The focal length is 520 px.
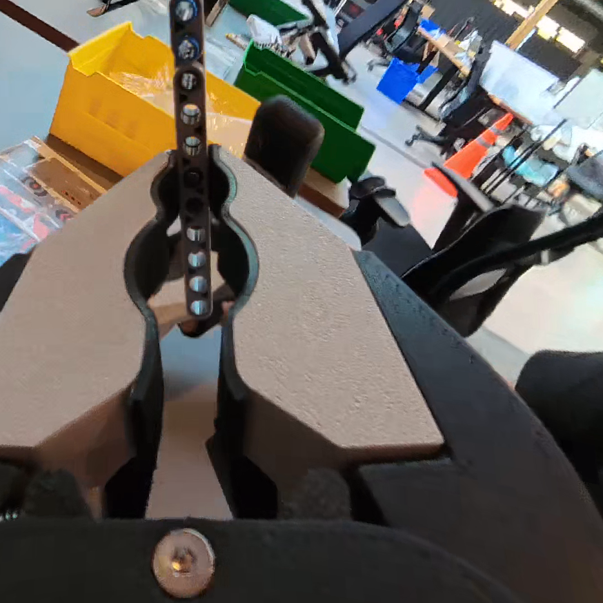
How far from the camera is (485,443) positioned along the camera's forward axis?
0.075 metres

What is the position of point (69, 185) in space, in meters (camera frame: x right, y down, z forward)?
(-0.241, -0.122, 0.492)

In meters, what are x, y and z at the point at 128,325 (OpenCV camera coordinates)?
(-0.027, 0.003, 0.079)

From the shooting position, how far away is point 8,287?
0.081 m

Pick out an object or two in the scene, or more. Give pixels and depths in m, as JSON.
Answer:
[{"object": "yellow bin", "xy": [116, 97], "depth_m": 0.493}, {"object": "thin black perforated beam", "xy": [191, 158], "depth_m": 0.118}]

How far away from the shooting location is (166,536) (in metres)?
0.056

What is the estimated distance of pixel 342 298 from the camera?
0.090 meters

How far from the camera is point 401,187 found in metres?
3.909

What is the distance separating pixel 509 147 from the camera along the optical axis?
4415 millimetres

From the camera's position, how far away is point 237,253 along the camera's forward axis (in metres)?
0.099

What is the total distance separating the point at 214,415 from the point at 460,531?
1.268 ft

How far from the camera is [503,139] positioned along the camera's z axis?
445.5cm
